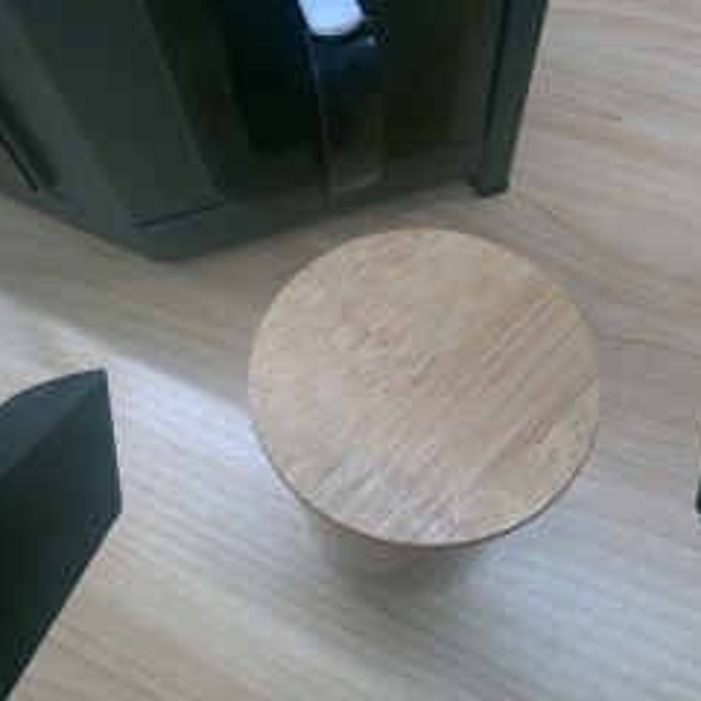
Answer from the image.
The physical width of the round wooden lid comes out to 61 millimetres.
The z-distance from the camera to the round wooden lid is 113 millimetres.
